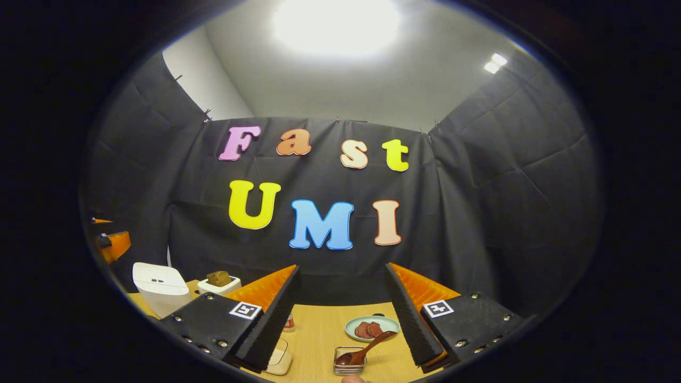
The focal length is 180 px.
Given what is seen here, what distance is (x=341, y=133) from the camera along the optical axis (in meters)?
1.213

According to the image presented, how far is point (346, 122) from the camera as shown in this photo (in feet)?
4.183

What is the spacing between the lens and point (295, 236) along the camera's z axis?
2.937ft

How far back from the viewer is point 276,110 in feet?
8.278

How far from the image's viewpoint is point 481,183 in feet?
2.327

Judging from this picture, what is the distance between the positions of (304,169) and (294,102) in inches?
82.59

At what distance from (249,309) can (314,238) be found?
0.869 meters

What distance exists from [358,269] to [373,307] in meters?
0.271

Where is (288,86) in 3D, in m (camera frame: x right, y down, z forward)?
(-0.802, -1.831, 2.005)

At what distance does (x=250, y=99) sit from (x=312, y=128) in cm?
204.7

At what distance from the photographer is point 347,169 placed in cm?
109.0

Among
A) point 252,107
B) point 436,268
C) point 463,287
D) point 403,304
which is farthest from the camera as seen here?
point 252,107

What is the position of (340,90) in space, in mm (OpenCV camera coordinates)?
(-17, -1767, 2125)

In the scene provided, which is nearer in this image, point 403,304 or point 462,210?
point 403,304

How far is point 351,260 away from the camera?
0.878 m

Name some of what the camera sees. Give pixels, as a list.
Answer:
- rice cooker (159,284)
- pale green plate (387,324)
- chopstick holder (349,361)

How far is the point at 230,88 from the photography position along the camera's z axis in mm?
1704
